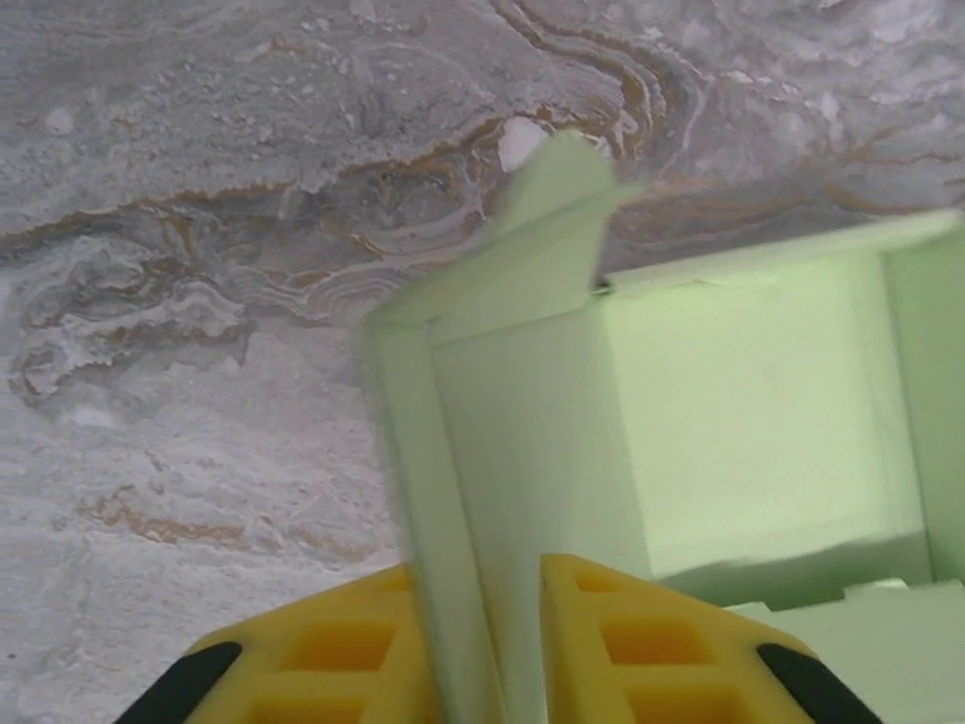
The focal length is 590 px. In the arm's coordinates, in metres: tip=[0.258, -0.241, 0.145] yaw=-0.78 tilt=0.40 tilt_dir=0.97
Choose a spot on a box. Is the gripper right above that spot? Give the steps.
Box: pixel (729, 426)
Spot straight below the gripper: (524, 439)
Gap right in the image ≈ 0.074 m
Gap up in the image ≈ 0.006 m
Image right, in the arm's axes = (cos(yaw), sin(yaw)) = (cos(-0.78), sin(-0.78)) = (0.711, -0.703)
Image up, in the arm's axes = (-sin(yaw), cos(yaw)) = (0.703, 0.711)
Move = gap right × image right + gap up × image up = 0.074 × (0.711, -0.703) + 0.006 × (0.703, 0.711) = (0.057, -0.048) m
Goal = tip + move = (0.258, -0.241) + (0.057, -0.048) = (0.315, -0.289) m
Distance to move = √(0.057² + (-0.048)²) = 0.075 m
Lined up (within 0.02 m)? 0.075 ≥ 0.02, so no
